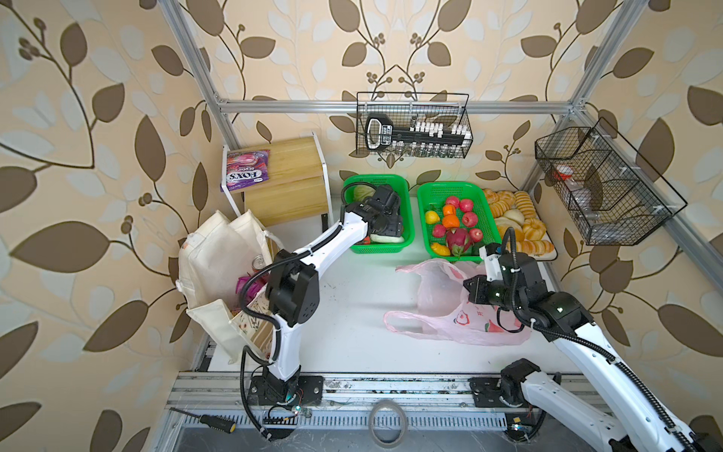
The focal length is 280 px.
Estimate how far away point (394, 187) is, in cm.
116.4
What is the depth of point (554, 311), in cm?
48.4
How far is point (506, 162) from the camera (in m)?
1.126
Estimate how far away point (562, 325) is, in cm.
47.0
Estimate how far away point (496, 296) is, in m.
0.609
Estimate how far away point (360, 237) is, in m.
0.640
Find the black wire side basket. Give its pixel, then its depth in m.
(615, 197), 0.738 m
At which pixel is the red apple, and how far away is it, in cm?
(470, 220), 106.8 cm
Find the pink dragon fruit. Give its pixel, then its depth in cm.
(458, 240), 96.7 cm
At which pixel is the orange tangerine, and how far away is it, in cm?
(450, 220), 106.2 cm
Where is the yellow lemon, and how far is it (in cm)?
(431, 217), 109.1 cm
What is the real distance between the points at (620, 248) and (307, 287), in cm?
85.6
